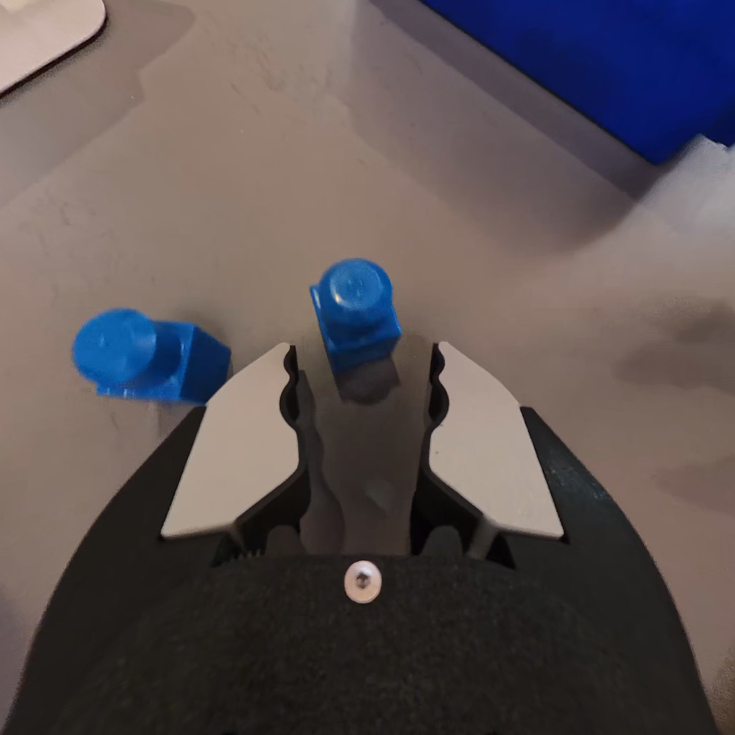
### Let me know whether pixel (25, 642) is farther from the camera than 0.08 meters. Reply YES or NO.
YES

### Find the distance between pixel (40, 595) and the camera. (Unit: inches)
It's 5.2 inches away.

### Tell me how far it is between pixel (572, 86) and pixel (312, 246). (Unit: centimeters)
They're about 19.5 centimeters apart.

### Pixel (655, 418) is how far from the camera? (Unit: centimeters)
Roughly 15.9 centimeters from the viewpoint.

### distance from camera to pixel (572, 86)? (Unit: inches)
Close to 7.7 inches.

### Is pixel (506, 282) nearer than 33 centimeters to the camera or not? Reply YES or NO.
YES

